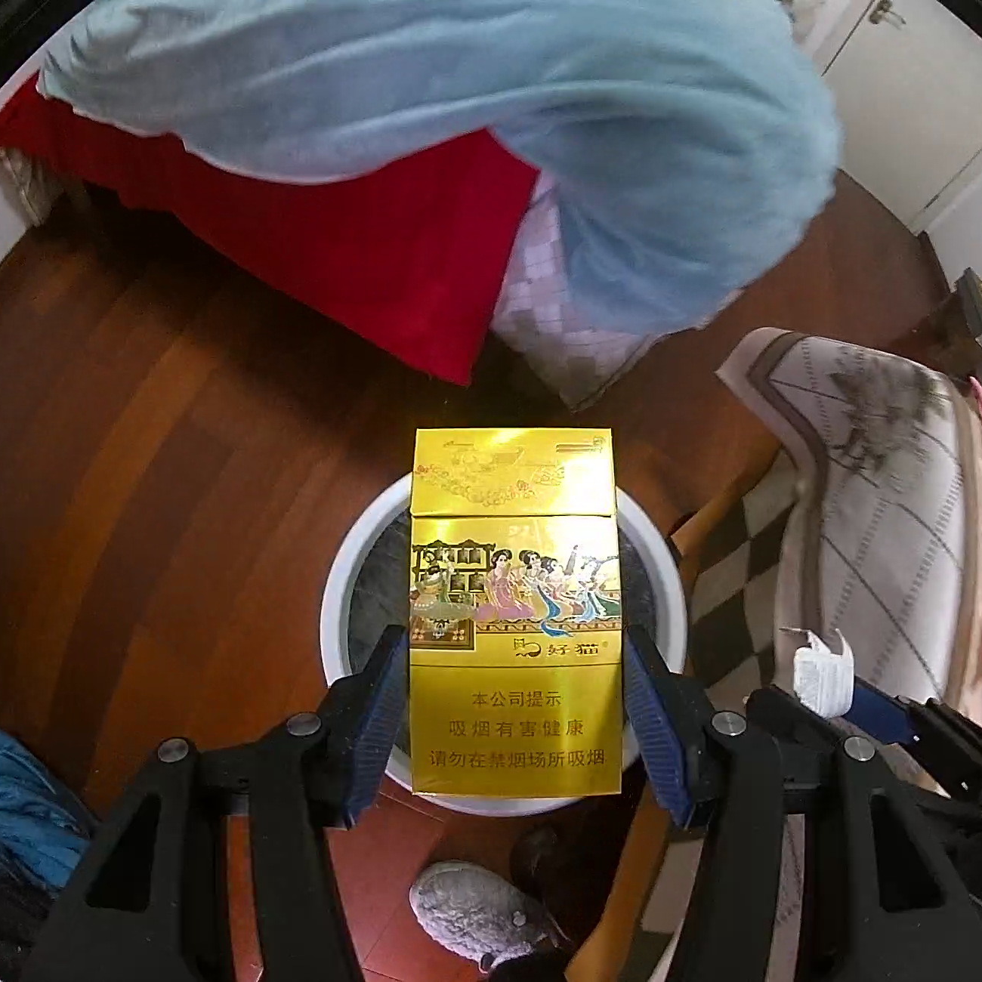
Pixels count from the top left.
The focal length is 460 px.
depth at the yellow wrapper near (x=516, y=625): 11.3 cm
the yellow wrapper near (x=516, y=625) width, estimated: 5.3 cm
